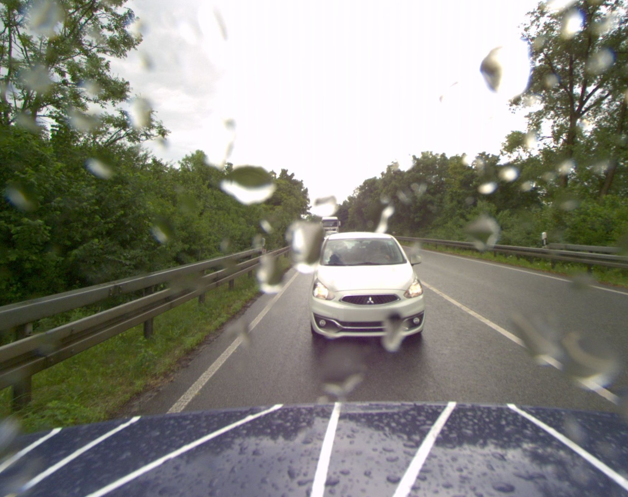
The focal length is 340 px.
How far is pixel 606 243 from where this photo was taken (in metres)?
11.3

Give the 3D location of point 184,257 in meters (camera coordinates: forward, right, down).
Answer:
(10.74, -3.92, 0.25)

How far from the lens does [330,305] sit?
15.3 feet

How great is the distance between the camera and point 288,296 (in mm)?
8663

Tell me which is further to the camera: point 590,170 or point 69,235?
point 590,170

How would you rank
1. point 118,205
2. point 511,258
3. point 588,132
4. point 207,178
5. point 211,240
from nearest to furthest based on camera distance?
point 118,205 → point 211,240 → point 511,258 → point 207,178 → point 588,132

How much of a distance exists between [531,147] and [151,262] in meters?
32.3

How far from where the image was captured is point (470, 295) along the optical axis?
782 cm

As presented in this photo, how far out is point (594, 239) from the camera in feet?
36.5

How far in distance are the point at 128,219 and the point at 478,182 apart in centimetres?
2492

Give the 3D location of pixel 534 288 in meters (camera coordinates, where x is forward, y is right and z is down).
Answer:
(8.38, 5.77, 1.05)

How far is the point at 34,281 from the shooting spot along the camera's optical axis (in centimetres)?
622

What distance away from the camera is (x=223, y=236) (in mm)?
12312

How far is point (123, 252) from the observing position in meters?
8.29

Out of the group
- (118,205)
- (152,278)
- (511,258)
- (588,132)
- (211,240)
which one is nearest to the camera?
(118,205)

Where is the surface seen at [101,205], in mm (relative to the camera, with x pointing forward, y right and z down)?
(6849, -4064, -843)

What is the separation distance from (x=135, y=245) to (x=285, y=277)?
16.5 feet

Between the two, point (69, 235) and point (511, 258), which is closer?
point (69, 235)

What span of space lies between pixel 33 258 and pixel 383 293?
5.37m

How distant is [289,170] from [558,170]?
37.0 metres

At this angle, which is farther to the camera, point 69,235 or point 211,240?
point 211,240

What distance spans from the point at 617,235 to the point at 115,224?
15338 millimetres

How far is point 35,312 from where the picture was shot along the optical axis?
5.94 m
